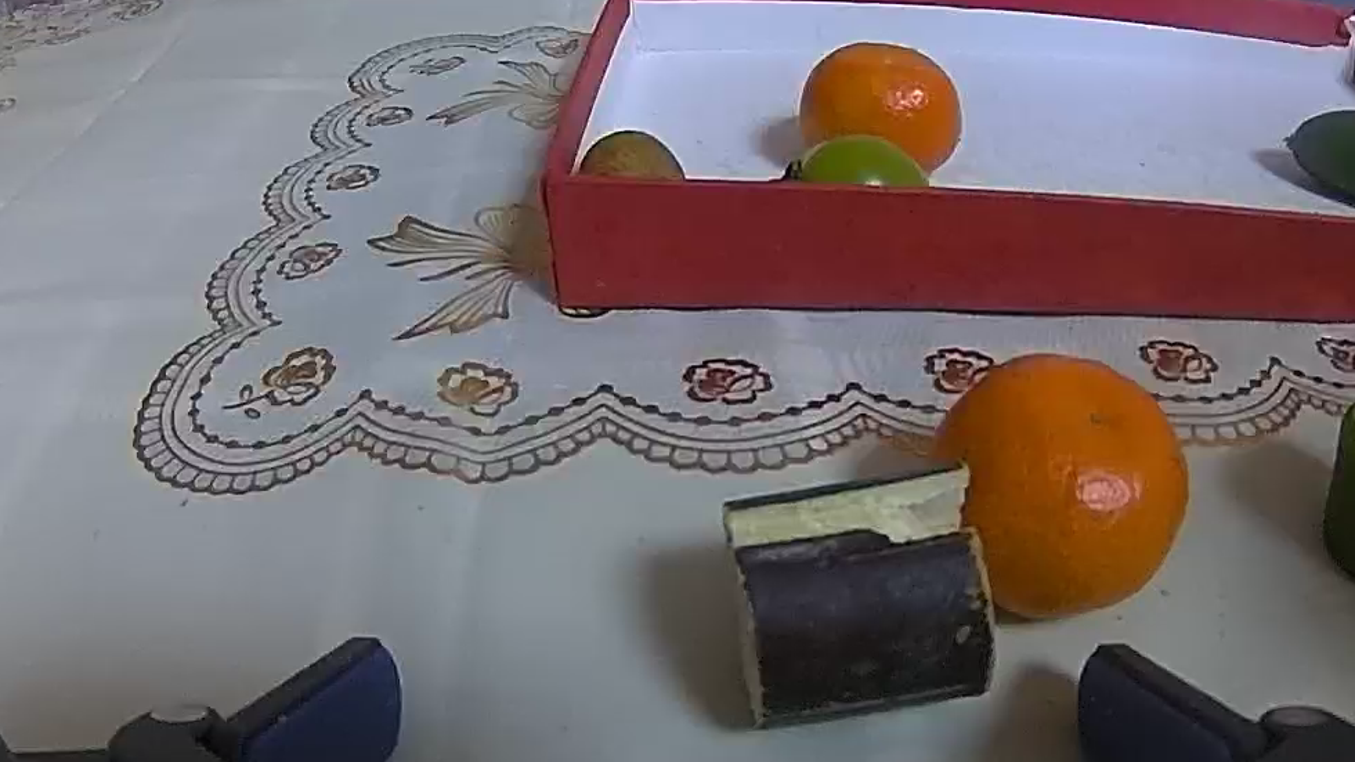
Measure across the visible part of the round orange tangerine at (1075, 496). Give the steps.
Real size ≈ 4.2 cm
Edges: (1022, 356), (1117, 604)
Size in pixels = √((1117 - 1022)² + (604 - 356)²) = 266 px
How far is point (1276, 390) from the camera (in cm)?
21.2
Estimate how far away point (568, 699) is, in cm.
14.9
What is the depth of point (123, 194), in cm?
29.1
